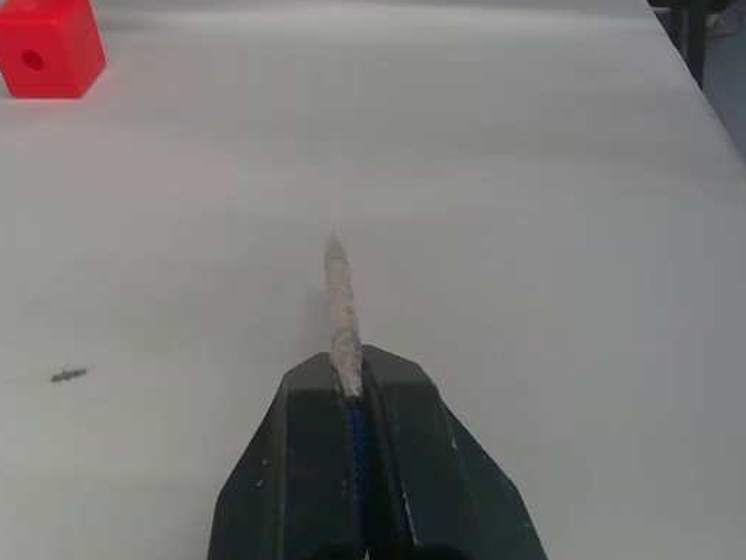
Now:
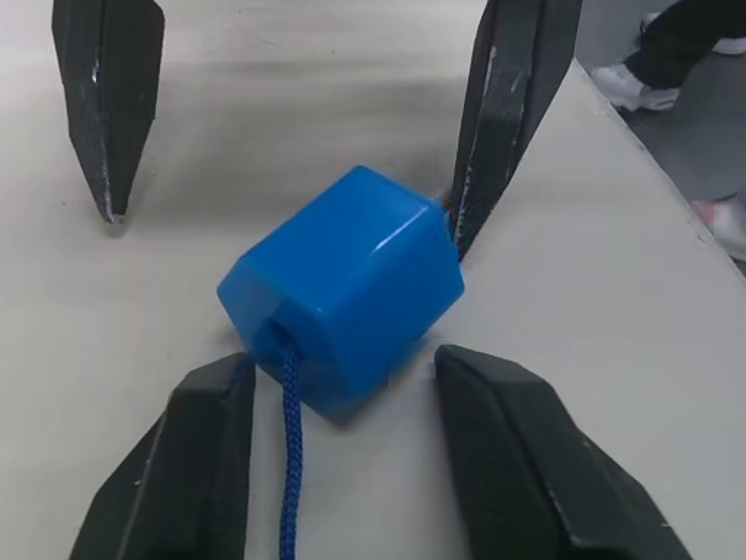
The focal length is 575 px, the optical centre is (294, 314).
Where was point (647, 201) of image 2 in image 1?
[700, 149]
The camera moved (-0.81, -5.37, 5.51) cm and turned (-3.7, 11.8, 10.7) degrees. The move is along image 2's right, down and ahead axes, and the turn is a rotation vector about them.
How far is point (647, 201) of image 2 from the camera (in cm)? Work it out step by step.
In image 1: (700, 149)
Lens distortion: too large to triangulate
Estimated depth: about 13.0 cm
